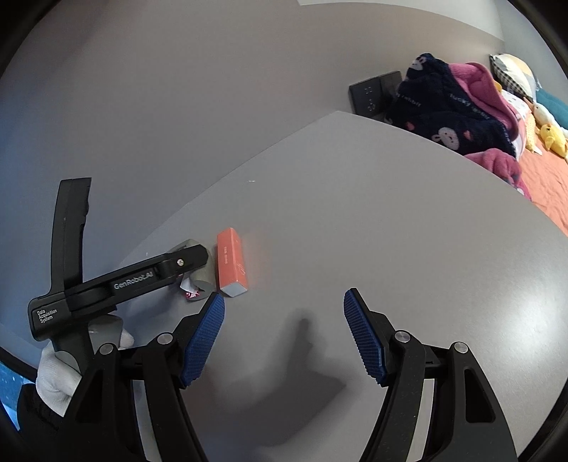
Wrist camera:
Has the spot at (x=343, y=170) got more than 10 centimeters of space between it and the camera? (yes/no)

Yes

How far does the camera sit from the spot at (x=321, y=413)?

Approx. 10.9 centimeters

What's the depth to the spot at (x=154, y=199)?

Approx. 28.7 centimeters

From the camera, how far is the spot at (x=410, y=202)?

Approx. 18.1 centimeters

